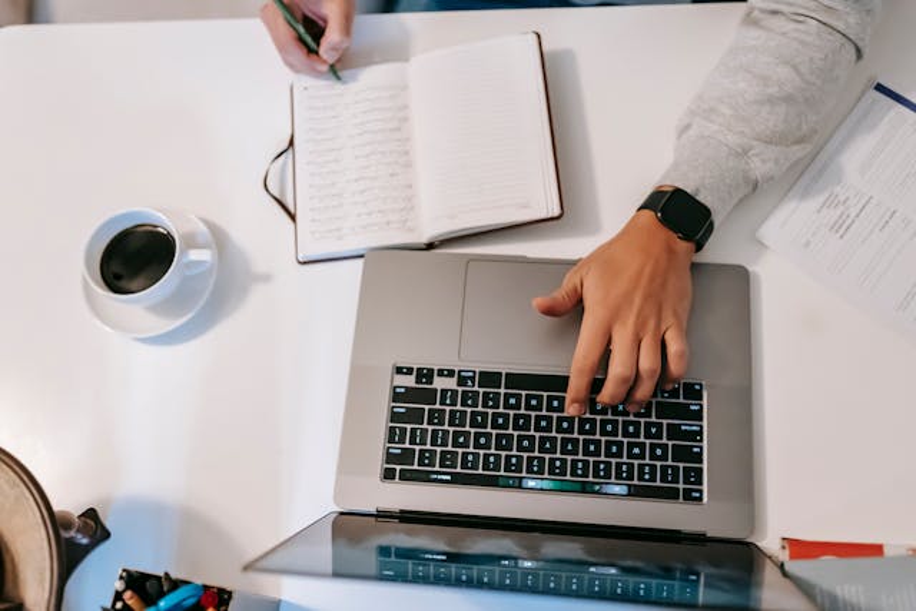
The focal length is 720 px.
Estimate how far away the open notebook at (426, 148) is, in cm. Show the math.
Endpoints: (293, 170), (552, 126)
True size ≈ 27.2 cm
Apparent size = √((552 - 293)² + (170 - 126)²) = 263 px
Depth = focal length × true size / apparent size = 720 × 27.2 / 263 = 74.5 cm
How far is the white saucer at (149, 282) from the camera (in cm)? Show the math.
Endpoints: (82, 274), (217, 274)
True size ≈ 13.8 cm
Apparent size = 217 - 82 = 135 px
Depth = focal length × true size / apparent size = 720 × 13.8 / 135 = 73.6 cm
